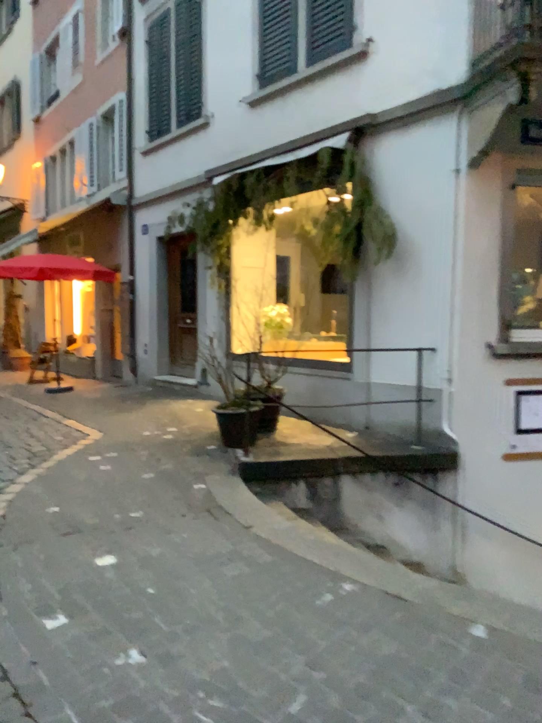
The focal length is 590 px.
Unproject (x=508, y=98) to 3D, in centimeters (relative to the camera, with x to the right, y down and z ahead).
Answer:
(177, -189, 439)

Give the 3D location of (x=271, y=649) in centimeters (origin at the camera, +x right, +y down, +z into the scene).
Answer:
(0, 116, 231)

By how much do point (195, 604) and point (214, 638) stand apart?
0.31m

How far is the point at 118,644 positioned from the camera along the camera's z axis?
2.38 m

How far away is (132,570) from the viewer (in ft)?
10.00

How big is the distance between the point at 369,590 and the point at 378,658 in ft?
1.86

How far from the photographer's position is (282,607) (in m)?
2.64

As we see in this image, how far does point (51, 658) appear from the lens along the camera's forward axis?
2.30m

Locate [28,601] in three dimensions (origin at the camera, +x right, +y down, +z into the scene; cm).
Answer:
(-113, 116, 277)

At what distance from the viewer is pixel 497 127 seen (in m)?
4.48

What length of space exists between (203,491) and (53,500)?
1.07m

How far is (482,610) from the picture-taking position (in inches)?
103

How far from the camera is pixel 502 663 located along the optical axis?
2199 mm

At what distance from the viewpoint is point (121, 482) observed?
4.62 meters

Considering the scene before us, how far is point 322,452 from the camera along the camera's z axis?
4902 mm
